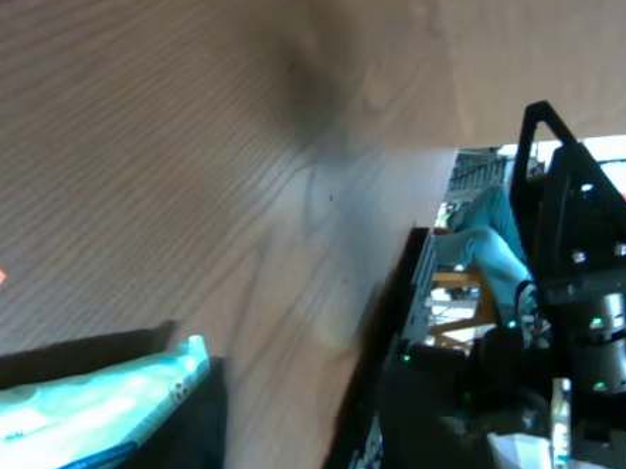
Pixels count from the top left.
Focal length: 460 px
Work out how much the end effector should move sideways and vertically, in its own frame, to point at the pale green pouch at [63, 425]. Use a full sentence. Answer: The in-plane displacement from the gripper axis to the pale green pouch at [63, 425] amounts to 0.082 m left and 0.065 m down.
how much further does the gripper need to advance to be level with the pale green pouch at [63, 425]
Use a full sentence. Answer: Along the gripper's pointing direction, the pale green pouch at [63, 425] lies ahead of the fingertips by 0.042 m.
